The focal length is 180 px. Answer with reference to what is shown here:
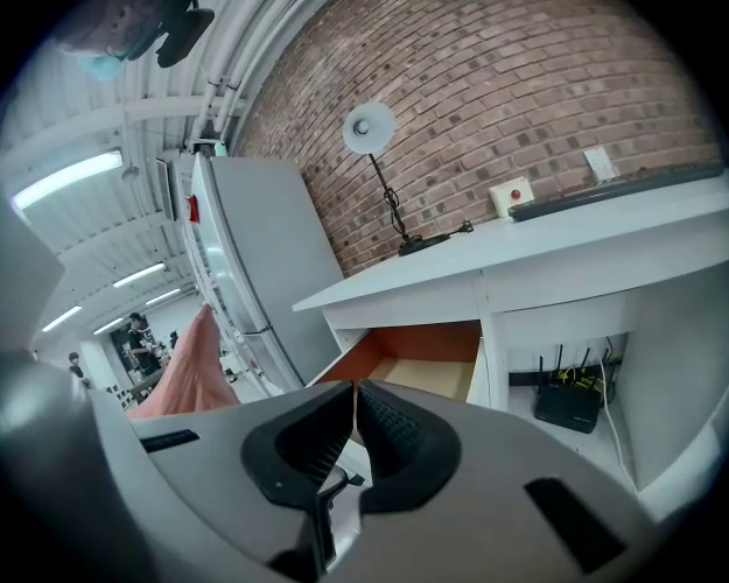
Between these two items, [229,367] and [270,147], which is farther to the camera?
[229,367]

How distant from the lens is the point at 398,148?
61.1cm

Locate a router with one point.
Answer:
[568,404]

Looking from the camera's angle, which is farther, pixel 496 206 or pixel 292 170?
pixel 292 170

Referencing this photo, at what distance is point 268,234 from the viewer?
68.2 centimetres

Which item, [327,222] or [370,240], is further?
[327,222]

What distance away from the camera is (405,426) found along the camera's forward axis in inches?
2.55

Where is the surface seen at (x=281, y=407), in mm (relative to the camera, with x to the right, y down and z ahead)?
(-38, 54, 68)

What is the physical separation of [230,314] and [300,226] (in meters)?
0.621

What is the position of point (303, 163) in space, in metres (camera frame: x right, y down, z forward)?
(-0.367, -0.786, 0.908)

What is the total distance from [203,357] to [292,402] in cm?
69.1

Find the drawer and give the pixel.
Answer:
[423,362]

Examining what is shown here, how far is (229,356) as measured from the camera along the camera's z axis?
5.928 ft

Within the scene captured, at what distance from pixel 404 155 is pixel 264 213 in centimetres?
64.7

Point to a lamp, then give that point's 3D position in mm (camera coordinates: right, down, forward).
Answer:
[371, 128], at (20, -410, 351)

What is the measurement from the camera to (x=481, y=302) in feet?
0.602

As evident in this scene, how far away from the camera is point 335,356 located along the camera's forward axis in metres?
0.816

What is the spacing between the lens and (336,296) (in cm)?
24.6

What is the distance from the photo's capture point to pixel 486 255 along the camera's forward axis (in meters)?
0.116

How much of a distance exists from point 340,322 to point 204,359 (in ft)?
1.850
